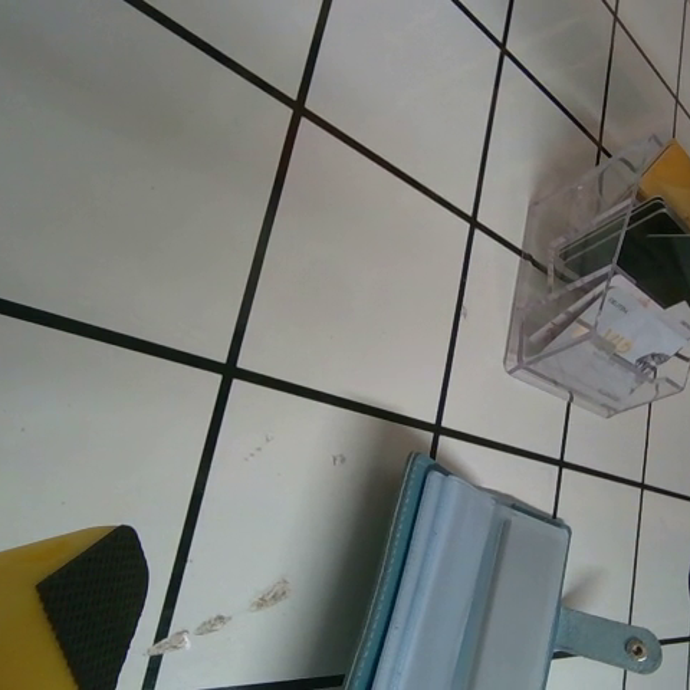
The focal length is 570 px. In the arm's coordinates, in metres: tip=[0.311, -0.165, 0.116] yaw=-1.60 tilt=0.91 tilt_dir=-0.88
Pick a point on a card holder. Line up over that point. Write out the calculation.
Card holder: pixel (456, 590)
Spot straight below the gripper: (167, 483)
Error right in the image: about 0.106 m
Error up in the image: about -0.050 m
Image right, in the arm's axes = (cos(yaw), sin(yaw)) = (cos(-1.60), sin(-1.60)) = (-0.029, -1.000)
Image up, in the arm's axes = (-sin(yaw), cos(yaw)) = (1.000, -0.029)
Move = error right * image right + error up * image up = 0.106 * (-0.029, -1.000) + (-0.050) * (1.000, -0.029) = (-0.053, -0.105) m
New position = tip + move = (0.311, -0.165) + (-0.053, -0.105) = (0.258, -0.270) m
Distance to move = sqrt((-0.053)^2 + (-0.105)^2) = 0.118 m
Already lined up (within 0.02 m)? 0.118 >= 0.02, so no
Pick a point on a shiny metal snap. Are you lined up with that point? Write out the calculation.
Shiny metal snap: pixel (640, 651)
Spot straight below the gripper: (167, 483)
Error right in the image: about 0.225 m
Error up in the image: about -0.104 m
Image right, in the arm's axes = (cos(yaw), sin(yaw)) = (cos(-1.60), sin(-1.60)) = (-0.029, -1.000)
Image up, in the arm's axes = (-sin(yaw), cos(yaw)) = (1.000, -0.029)
Move = error right * image right + error up * image up = 0.225 * (-0.029, -1.000) + (-0.104) * (1.000, -0.029) = (-0.111, -0.222) m
New position = tip + move = (0.311, -0.165) + (-0.111, -0.222) = (0.200, -0.387) m
Distance to move = sqrt((-0.111)^2 + (-0.222)^2) = 0.248 m
Lined up (within 0.02 m)? 0.248 >= 0.02, so no
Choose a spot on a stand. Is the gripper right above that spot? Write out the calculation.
Stand: pixel (535, 309)
Spot straight below the gripper: (167, 483)
Error right in the image: about 0.169 m
Error up in the image: about 0.069 m
Image right, in the arm's axes = (cos(yaw), sin(yaw)) = (cos(-1.60), sin(-1.60)) = (-0.029, -1.000)
Image up, in the arm's axes = (-sin(yaw), cos(yaw)) = (1.000, -0.029)
Move = error right * image right + error up * image up = 0.169 * (-0.029, -1.000) + 0.069 * (1.000, -0.029) = (0.064, -0.171) m
New position = tip + move = (0.311, -0.165) + (0.064, -0.171) = (0.375, -0.336) m
Distance to move = sqrt(0.064^2 + (-0.171)^2) = 0.183 m
Lined up (within 0.02 m)? 0.183 >= 0.02, so no
